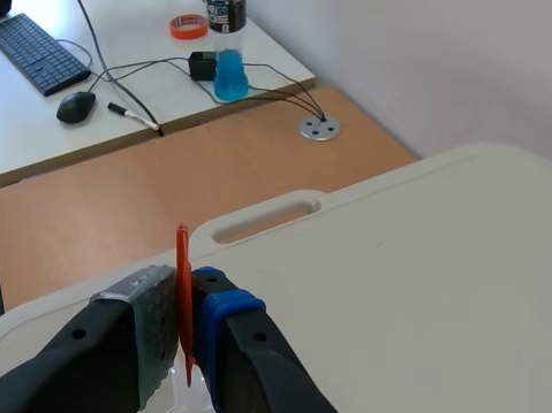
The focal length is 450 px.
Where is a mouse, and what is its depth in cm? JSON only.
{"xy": [75, 108], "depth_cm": 88.1}
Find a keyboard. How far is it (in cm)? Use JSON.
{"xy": [29, 46], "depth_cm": 107.6}
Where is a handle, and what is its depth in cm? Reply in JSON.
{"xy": [303, 200], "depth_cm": 42.2}
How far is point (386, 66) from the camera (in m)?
0.760
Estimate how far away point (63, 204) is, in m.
0.760
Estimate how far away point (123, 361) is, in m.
0.098
